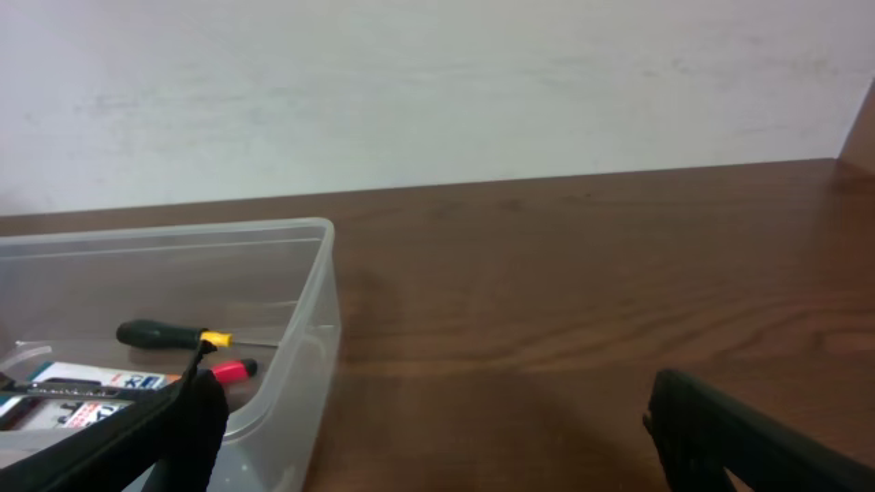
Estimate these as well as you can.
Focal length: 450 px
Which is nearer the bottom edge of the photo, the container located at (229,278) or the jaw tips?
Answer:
The jaw tips are nearer the bottom of the photo than the container located at (229,278).
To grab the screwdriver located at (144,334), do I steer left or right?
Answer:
Left, judging by the image.
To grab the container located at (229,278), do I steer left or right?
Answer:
Left, judging by the image.
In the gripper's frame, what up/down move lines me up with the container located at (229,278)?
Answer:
It's 0.098 meters down in the gripper's frame.
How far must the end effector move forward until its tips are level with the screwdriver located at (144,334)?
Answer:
About 0.221 meters along the axis.
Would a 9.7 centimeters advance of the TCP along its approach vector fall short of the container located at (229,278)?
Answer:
Yes.
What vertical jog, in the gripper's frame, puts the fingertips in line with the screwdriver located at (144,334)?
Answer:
Move 0.143 meters down.
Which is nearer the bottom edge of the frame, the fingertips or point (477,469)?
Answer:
Point (477,469) is closer to the bottom edge than the fingertips.
